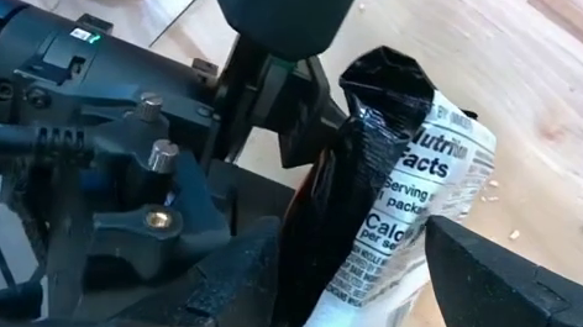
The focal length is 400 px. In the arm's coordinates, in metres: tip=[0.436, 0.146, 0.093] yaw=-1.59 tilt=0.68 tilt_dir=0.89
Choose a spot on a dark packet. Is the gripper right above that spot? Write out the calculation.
Dark packet: pixel (384, 83)
Going straight down, the gripper lands at: (451, 219)
Error right in the image: about 0.005 m, ignoring height (the point only appears left of the landing spot because of the viewpoint)
Error up in the image: about 0.043 m
Image right, in the arm's axes = (cos(yaw), sin(yaw)) = (cos(-1.59), sin(-1.59)) = (-0.019, -1.000)
Image up, in the arm's axes = (-sin(yaw), cos(yaw)) = (1.000, -0.019)
Move = error right * image right + error up * image up = 0.005 * (-0.019, -1.000) + 0.043 * (1.000, -0.019) = (0.043, -0.006) m
Target = tip + move = (0.436, 0.146) + (0.043, -0.006) = (0.479, 0.140) m
Distance to move = sqrt(0.043^2 + (-0.006)^2) = 0.043 m
Lined up (within 0.02 m)? 0.043 >= 0.02, so no
